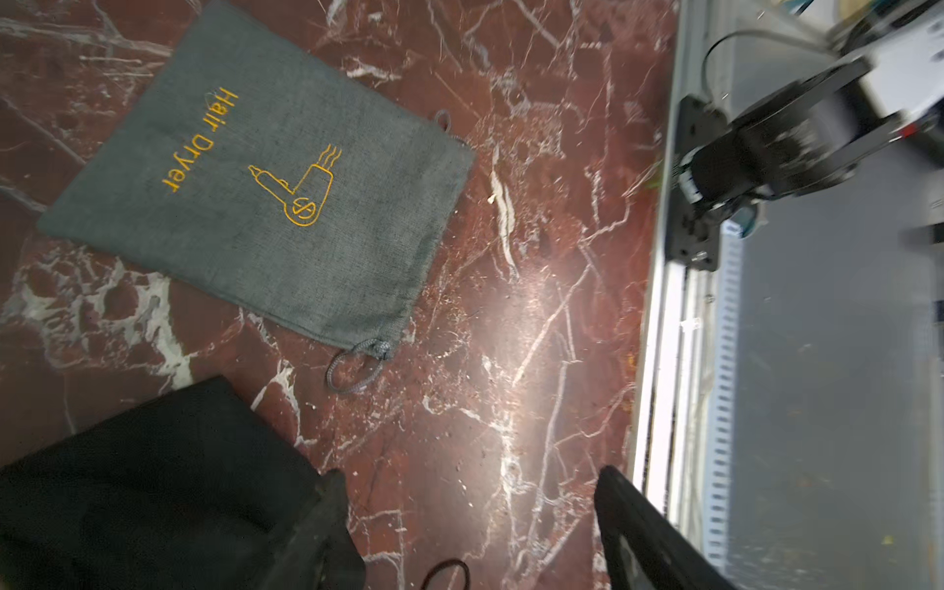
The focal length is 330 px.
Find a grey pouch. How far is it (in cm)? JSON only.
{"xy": [267, 183], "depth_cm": 27.2}
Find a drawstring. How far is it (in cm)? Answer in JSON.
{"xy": [381, 347], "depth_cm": 26.2}
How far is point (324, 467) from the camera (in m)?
0.265
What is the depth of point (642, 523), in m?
0.071
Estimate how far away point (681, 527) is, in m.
0.347
